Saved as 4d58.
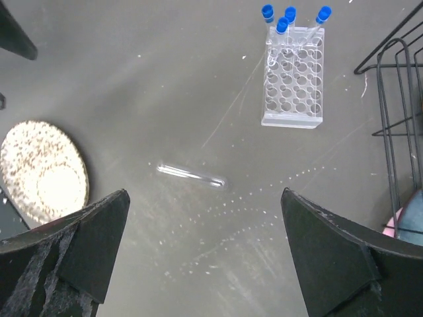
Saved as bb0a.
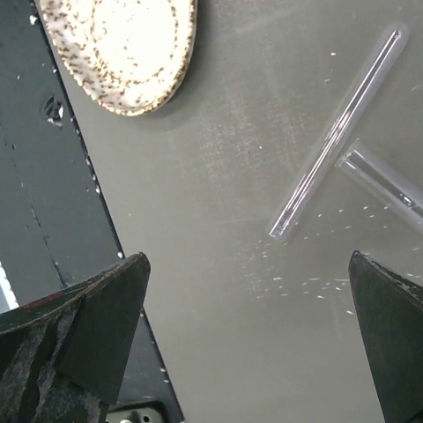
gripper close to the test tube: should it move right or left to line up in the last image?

right

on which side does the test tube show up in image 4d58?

right

